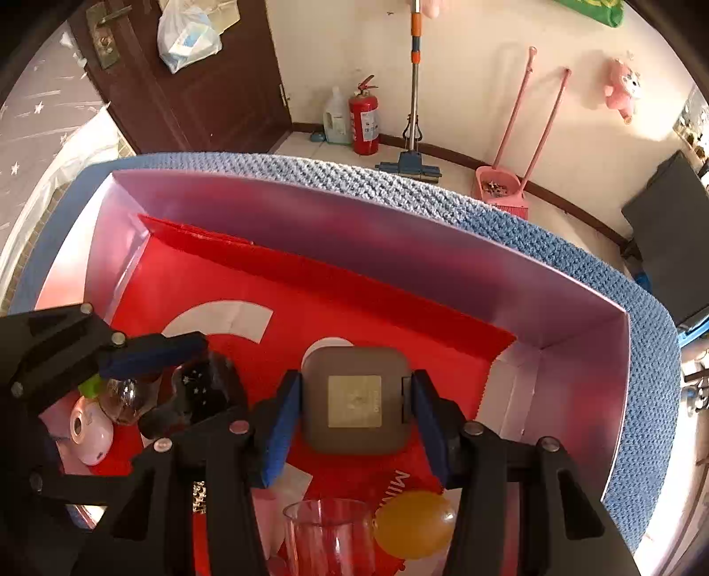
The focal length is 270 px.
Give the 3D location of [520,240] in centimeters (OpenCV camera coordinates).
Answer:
(11.5, -4.7, 16.1)

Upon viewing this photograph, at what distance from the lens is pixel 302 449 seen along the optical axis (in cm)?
12.1

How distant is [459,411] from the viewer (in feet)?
0.27

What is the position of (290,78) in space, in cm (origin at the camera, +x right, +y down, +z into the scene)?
(-30.8, -109.7, 92.9)

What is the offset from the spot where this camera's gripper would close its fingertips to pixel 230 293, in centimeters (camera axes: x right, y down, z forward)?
(-7.5, -4.5, 2.1)

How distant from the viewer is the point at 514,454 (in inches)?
2.49

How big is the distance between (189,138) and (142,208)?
2.820 ft

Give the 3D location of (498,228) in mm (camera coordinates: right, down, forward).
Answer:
(99, -55, 164)

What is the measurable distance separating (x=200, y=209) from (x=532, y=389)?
0.21 m

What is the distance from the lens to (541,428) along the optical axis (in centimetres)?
10.2

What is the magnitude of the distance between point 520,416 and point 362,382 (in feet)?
0.30

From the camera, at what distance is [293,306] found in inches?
5.66

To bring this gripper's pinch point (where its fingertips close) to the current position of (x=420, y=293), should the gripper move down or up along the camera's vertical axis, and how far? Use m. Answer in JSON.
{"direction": "up", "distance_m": 0.043}

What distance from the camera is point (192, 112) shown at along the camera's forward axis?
2.077 ft

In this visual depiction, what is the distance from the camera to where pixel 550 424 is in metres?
0.10

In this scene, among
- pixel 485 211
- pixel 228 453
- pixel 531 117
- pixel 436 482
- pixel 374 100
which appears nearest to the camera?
pixel 228 453

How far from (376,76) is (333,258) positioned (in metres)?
1.18

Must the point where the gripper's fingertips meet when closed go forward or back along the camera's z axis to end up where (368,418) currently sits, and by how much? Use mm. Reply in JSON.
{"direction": "back", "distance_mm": 24}

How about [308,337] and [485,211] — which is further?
[485,211]

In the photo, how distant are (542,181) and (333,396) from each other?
4.470 ft

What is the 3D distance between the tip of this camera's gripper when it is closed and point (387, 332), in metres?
0.03

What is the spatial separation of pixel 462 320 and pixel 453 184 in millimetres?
1161

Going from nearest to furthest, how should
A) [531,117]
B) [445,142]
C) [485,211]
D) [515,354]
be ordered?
[515,354], [485,211], [531,117], [445,142]

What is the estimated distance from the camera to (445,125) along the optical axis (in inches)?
37.08

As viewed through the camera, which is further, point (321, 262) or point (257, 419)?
point (321, 262)

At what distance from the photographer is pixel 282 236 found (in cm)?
12.0
